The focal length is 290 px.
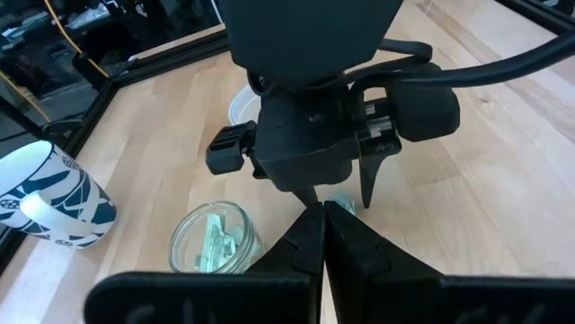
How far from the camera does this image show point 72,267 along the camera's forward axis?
12.40 inches

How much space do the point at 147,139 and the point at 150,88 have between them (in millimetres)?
179

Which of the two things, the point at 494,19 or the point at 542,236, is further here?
the point at 494,19

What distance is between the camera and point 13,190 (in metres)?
0.255

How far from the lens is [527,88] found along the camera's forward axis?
11.78 inches

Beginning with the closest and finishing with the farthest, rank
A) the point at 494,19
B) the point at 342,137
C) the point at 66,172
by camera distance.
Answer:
1. the point at 342,137
2. the point at 66,172
3. the point at 494,19

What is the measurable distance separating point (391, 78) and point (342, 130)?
3.5 cm

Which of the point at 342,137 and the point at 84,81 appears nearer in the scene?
the point at 342,137

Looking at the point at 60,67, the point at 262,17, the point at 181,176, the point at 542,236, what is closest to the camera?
the point at 262,17

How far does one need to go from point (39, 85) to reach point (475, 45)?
3770mm

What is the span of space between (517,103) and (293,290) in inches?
13.85

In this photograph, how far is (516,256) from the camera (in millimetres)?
202

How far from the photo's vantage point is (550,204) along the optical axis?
0.218m

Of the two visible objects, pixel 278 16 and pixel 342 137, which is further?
pixel 342 137

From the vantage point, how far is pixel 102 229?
1.079 feet

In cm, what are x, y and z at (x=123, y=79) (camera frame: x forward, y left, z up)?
(62.4, 36.1, 18.4)

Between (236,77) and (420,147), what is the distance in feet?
1.101

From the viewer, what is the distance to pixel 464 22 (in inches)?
16.30

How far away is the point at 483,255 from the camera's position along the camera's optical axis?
208mm

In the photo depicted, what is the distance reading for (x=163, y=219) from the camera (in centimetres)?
32.6

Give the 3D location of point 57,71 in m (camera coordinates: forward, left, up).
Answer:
(2.830, 2.295, 0.918)

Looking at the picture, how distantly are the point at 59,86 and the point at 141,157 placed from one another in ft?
11.232

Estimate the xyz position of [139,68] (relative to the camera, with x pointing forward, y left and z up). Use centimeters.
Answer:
(62.9, 32.8, 20.9)
